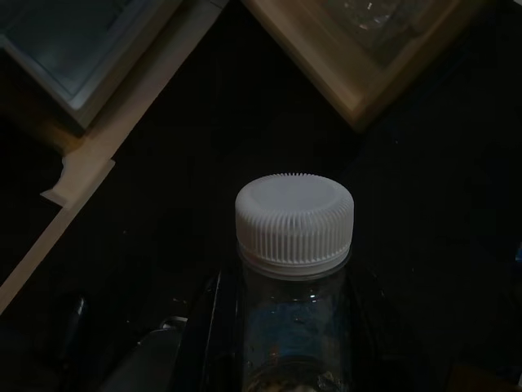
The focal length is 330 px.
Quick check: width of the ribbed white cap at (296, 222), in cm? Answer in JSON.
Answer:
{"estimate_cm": 2.7}
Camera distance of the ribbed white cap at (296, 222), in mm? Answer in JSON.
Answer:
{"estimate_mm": 68}
